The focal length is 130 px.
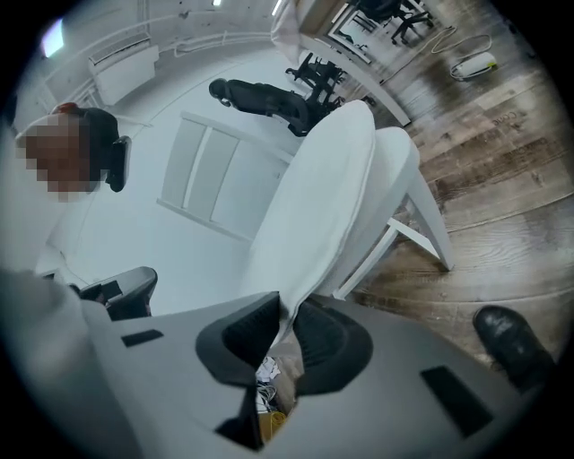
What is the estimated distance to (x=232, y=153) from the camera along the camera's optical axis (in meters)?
0.374

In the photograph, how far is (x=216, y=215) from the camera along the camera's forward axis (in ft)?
3.579

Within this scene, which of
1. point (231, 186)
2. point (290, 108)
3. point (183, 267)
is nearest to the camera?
point (290, 108)

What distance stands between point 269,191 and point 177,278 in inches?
44.71

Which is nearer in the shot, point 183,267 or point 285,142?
point 183,267

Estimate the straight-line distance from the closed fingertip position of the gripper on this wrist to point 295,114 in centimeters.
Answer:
108.3

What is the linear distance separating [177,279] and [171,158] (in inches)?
37.34

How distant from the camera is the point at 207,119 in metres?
0.317

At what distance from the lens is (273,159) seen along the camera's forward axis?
1431 mm

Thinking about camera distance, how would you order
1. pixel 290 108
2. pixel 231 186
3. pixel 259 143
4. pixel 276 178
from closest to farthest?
pixel 259 143 < pixel 290 108 < pixel 231 186 < pixel 276 178

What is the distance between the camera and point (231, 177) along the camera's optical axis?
1.204 metres

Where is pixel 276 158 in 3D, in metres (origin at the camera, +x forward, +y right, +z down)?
(1.448, -0.112, -0.796)

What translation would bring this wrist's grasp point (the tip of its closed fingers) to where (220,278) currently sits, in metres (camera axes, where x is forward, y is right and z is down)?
(0.889, -0.531, 0.360)

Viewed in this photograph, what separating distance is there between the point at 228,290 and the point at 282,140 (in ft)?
5.812

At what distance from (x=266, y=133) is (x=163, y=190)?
1545 mm

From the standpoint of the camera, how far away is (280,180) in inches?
55.69

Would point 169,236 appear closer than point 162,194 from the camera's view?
No

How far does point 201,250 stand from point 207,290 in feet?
1.082

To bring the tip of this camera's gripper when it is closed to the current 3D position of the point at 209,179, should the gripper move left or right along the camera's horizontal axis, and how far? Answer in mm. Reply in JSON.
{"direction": "left", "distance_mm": 245}

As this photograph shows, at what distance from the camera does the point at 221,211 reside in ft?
3.660

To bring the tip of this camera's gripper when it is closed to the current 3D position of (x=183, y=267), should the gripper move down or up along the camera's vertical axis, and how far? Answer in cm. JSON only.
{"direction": "down", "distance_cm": 26.6}

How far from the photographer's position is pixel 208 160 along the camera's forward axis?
0.370 m

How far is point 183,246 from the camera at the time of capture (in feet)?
3.055

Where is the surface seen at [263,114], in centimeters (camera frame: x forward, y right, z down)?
(95.6, -20.0, -97.7)

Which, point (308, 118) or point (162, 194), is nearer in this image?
point (162, 194)

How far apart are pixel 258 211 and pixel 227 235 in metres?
0.795

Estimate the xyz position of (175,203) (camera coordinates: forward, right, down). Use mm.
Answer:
(409, -406, -90)
